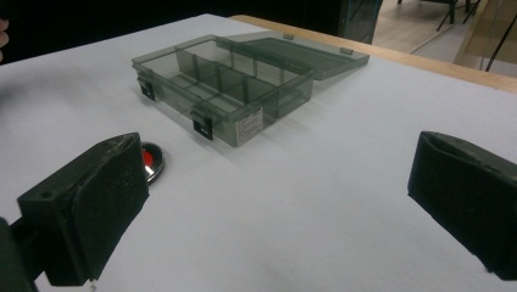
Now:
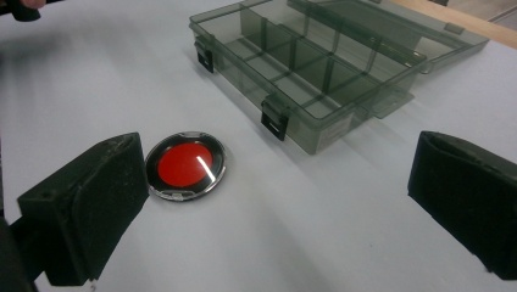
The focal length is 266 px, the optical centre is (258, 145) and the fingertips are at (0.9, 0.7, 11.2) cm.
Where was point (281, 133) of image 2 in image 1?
[209, 134]
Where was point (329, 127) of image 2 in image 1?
[242, 120]
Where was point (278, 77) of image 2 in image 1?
[210, 97]
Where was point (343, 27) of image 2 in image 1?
[257, 55]
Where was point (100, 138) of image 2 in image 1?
[53, 160]
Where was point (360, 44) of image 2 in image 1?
[271, 66]
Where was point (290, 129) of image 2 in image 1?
[216, 130]
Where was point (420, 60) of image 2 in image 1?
[310, 69]
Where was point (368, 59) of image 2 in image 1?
[279, 76]
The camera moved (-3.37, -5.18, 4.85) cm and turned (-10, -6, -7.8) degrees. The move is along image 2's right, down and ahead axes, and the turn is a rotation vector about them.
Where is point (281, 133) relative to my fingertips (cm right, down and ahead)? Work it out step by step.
Same point in image 1: (209, 134)
Lens distortion: small
Without the rotation = (209, 134) rotated by (10, 6, 7.8) degrees = (242, 82)
Shift in y = 82 - 133 = -51 px
Pixels from centre = 82 - 145 = -63 px
Depth = (focal length × move down - pixels from centre × move ahead) / shift = (266 × (-5.18) - (-63) × 4.85) / (-51) = (-1377.88 - (-305.55)) / (-51) = -1072.33 / (-51) = 21.0 cm
Right of the camera = (x - centre x) × depth / focal length = (281 - 258) × 21.0 / 266 = 1.8 cm
Down from the camera = (y - centre y) × depth / focal length = (133 - 145) × 21.0 / 266 = -0.9 cm
Offset = (right, down, depth) - fingertips = (1.8, -0.9, 21.0) - (0.9, 0.7, 11.2) = (0.9, -1.6, 9.8) cm
Between the fingers? no
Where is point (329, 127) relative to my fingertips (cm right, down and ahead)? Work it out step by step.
Same point in image 1: (242, 120)
Lens distortion: small
Without the rotation = (242, 120) rotated by (10, 6, 7.8) degrees = (277, 72)
Shift in y = 72 - 127 = -55 px
Pixels from centre = 72 - 145 = -73 px
Depth = (focal length × move down - pixels from centre × move ahead) / shift = (266 × (-5.18) - (-73) × 4.85) / (-55) = (-1377.88 - (-354.05)) / (-55) = -1023.83 / (-55) = 18.6 cm
Right of the camera = (x - centre x) × depth / focal length = (329 - 258) × 18.6 / 266 = 5.0 cm
Down from the camera = (y - centre y) × depth / focal length = (127 - 145) × 18.6 / 266 = -1.3 cm
Offset = (right, down, depth) - fingertips = (5.0, -1.3, 18.6) - (0.9, 0.7, 11.2) = (4.1, -2.0, 7.4) cm
Between the fingers? no
